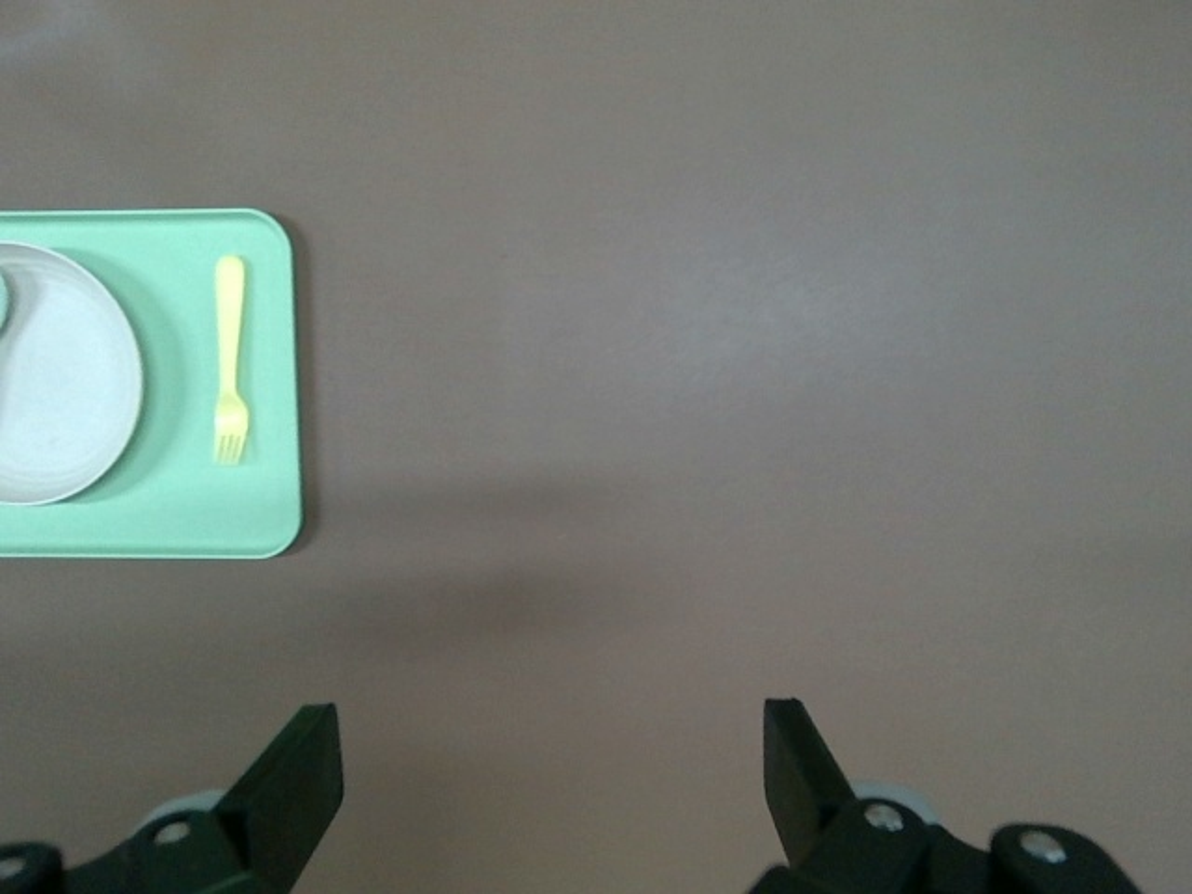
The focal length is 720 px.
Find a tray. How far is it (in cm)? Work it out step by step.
Position in the image: (168, 503)
Edges: (150, 211), (150, 555)
Apparent span = 555 - 211 = 344 px
Physical span ≈ 26.7 cm
Distance from the camera = focal length · physical span / apparent span = 720 · 26.7 / 344 = 55.9 cm
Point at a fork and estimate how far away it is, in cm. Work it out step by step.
Position in the image: (230, 270)
Edges: (231, 256), (231, 464)
Apparent span = 464 - 256 = 208 px
Physical span ≈ 16.0 cm
Distance from the camera = focal length · physical span / apparent span = 720 · 16.0 / 208 = 55.4 cm
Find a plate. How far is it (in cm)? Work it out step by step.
Position in the image: (71, 382)
Edges: (71, 261), (71, 496)
Apparent span = 496 - 261 = 235 px
Physical span ≈ 18.0 cm
Distance from the camera = focal length · physical span / apparent span = 720 · 18.0 / 235 = 55.1 cm
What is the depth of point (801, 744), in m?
0.13
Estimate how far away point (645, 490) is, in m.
0.55
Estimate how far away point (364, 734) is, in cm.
57.5
